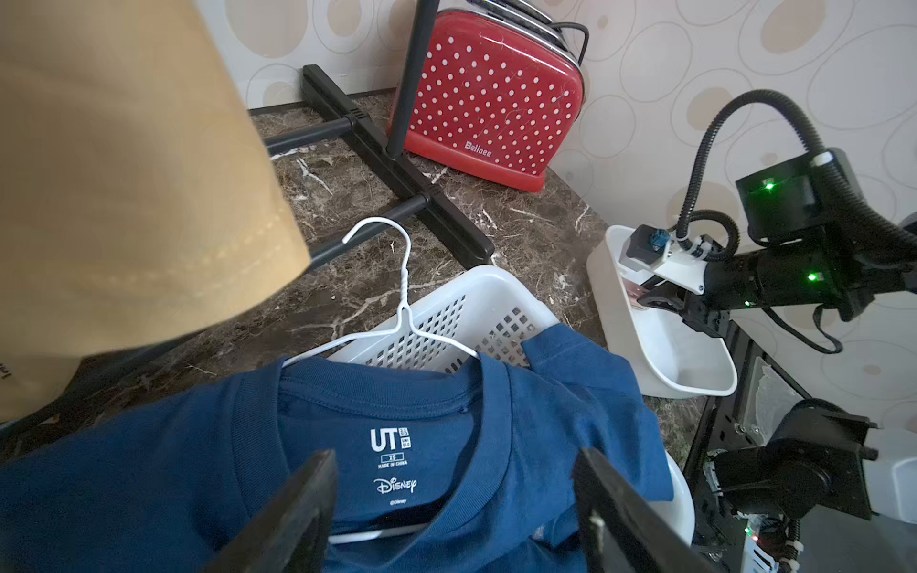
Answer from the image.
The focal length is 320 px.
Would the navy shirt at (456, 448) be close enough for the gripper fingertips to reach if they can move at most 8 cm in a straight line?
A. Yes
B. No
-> B.
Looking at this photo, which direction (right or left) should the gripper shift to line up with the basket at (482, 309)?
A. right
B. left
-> A.
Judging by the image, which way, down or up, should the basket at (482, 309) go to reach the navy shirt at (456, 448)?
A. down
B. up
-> A.
